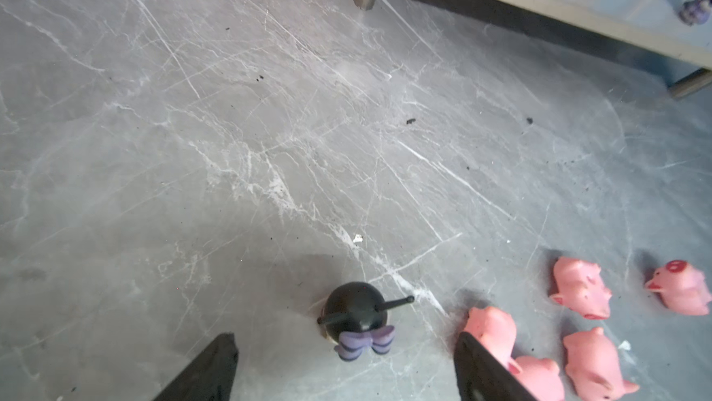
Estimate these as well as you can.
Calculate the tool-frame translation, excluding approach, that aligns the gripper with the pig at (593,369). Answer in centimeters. 17.9 cm to the right, 10.4 cm down
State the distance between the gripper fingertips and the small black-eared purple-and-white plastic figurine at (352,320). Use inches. 1.9 in
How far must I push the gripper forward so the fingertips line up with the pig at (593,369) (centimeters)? 5.7 cm
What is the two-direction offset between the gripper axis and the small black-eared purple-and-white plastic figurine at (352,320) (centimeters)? 0.5 cm to the right, 3.1 cm down
